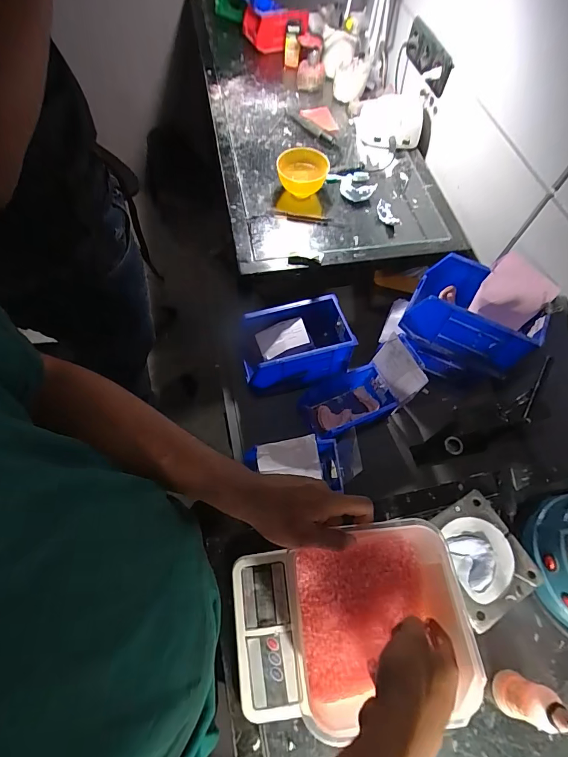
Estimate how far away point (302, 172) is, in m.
0.81
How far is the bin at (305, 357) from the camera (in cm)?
80.1
